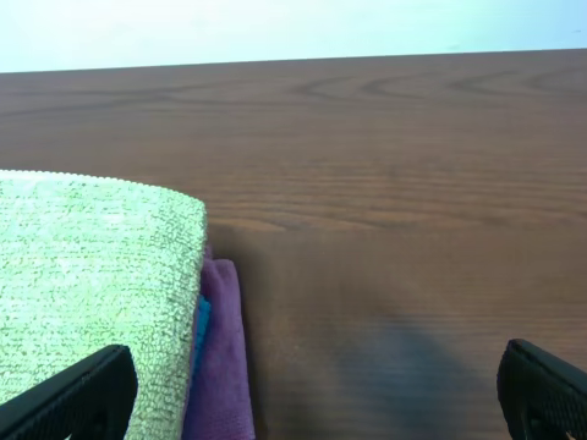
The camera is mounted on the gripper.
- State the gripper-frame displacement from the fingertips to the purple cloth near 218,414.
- Should be 4.5 cm to the left, 10.0 cm down and 6.3 cm forward.
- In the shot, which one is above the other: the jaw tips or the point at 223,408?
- The jaw tips appear above the point at 223,408 in the shot.
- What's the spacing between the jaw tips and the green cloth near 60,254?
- 12.3 cm, roughly.
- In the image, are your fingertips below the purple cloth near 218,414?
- No.
